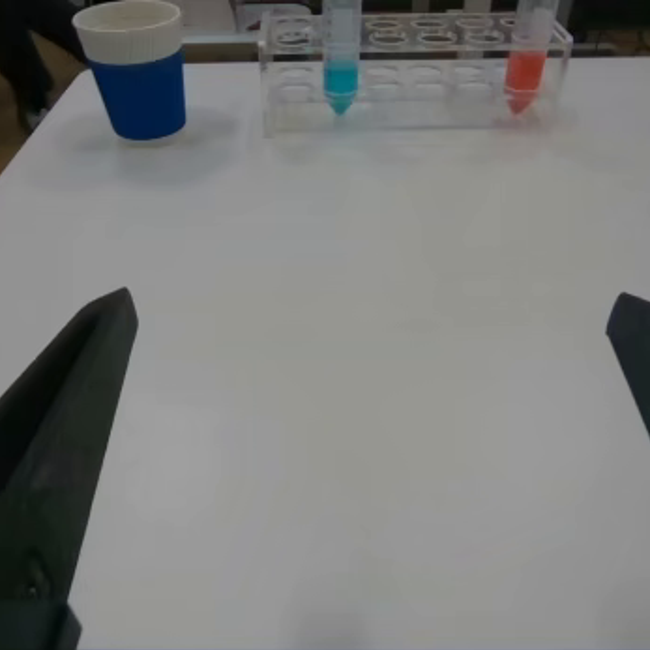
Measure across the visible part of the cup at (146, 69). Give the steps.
Real size: about 6.6 cm
Edges: (92, 72), (182, 68)
Size in the image = sqrt((182 - 92)^2 + (72 - 68)^2) = 90 px
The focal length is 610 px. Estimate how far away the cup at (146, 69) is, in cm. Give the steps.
Distance from the camera = focal length * real size / size in the image = 610 * 6.6 / 90 = 44.7 cm
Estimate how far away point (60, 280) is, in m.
0.367
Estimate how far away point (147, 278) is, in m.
0.367
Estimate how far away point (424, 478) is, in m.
0.263
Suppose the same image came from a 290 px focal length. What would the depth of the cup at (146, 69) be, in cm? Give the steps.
Distance from the camera = focal length * real size / size in the image = 290 * 6.6 / 90 = 21.3 cm
